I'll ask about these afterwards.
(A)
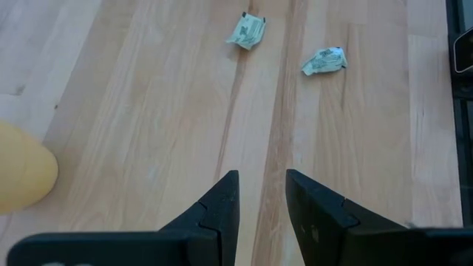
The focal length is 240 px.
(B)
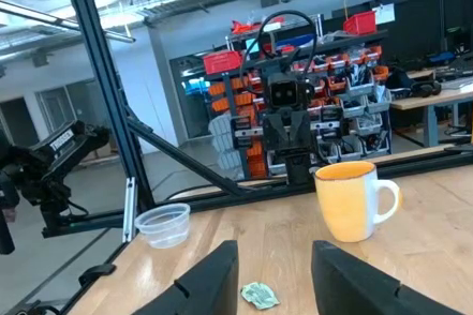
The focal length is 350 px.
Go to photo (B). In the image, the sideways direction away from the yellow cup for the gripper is left.
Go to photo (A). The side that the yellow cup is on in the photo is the left.
